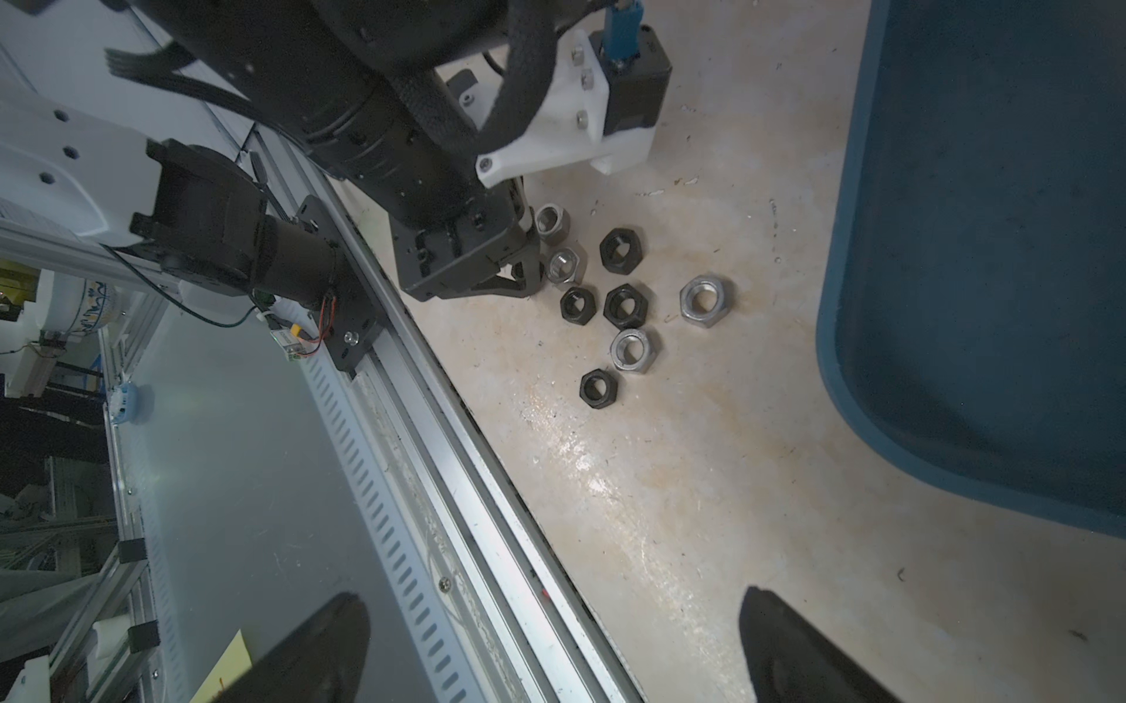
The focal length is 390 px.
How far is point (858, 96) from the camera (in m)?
0.142
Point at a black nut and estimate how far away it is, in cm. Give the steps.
Pixel: (619, 262)
Edges: (621, 228), (621, 273)
Size in pixels = 273 − 228 = 45 px
True size ≈ 2.7 cm
Depth = focal length × true size ÷ size in pixels = 390 × 2.7 ÷ 45 = 23.4 cm
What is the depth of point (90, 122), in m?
0.227
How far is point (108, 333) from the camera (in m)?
0.678
